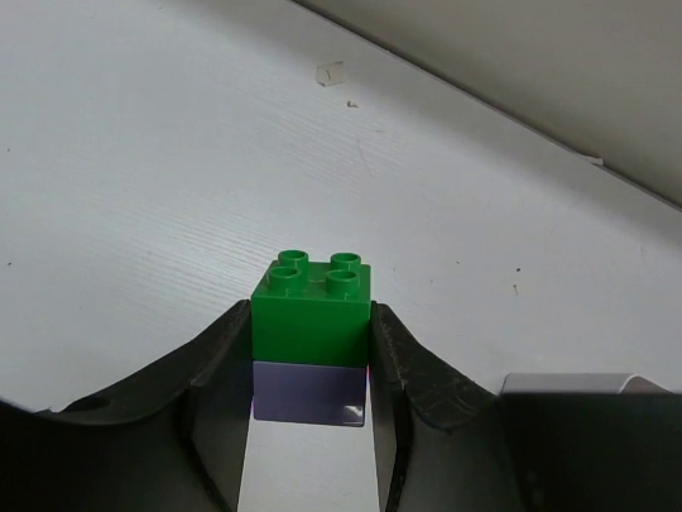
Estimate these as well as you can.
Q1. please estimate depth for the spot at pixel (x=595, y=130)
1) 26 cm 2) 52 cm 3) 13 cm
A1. 2)

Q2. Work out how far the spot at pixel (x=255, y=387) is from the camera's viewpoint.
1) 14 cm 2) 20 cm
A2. 1)

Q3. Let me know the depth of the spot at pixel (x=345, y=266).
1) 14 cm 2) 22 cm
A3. 1)

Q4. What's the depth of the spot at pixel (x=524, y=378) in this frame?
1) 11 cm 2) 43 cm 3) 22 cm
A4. 2)

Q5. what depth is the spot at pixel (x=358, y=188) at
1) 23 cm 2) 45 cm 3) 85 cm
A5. 2)

